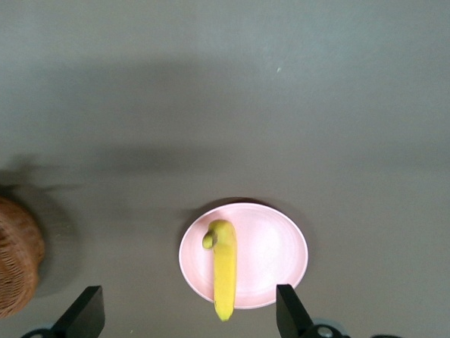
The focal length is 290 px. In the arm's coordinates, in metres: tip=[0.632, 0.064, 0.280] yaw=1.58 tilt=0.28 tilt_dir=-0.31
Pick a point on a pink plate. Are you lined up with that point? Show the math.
Pink plate: at (272, 246)
Spot straight below the gripper: (216, 154)
Error right in the image ≈ 0.089 m
Error up in the image ≈ -0.147 m
Image right, in the arm's axes = (cos(yaw), sin(yaw)) = (cos(1.58), sin(1.58)) = (-0.009, 1.000)
Image up, in the arm's axes = (-sin(yaw), cos(yaw)) = (-1.000, -0.009)
Move = error right * image right + error up * image up = 0.089 * (-0.009, 1.000) + (-0.147) * (-1.000, -0.009) = (0.146, 0.090) m
Goal = tip + move = (0.632, 0.064) + (0.146, 0.090) = (0.778, 0.154) m
Distance to move = sqrt(0.146^2 + 0.090^2) = 0.172 m
Lined up (within 0.02 m)? 0.172 >= 0.02, so no
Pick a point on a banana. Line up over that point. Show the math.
Banana: at (220, 238)
Spot straight below the gripper: (216, 154)
Error right in the image ≈ 0.009 m
Error up in the image ≈ -0.101 m
Image right, in the arm's axes = (cos(yaw), sin(yaw)) = (cos(1.58), sin(1.58)) = (-0.009, 1.000)
Image up, in the arm's axes = (-sin(yaw), cos(yaw)) = (-1.000, -0.009)
Move = error right * image right + error up * image up = 0.009 * (-0.009, 1.000) + (-0.101) * (-1.000, -0.009) = (0.101, 0.010) m
Goal = tip + move = (0.632, 0.064) + (0.101, 0.010) = (0.733, 0.074) m
Distance to move = sqrt(0.101^2 + 0.010^2) = 0.101 m
Lined up before the move (within 0.02 m)? 0.101 >= 0.02, so no
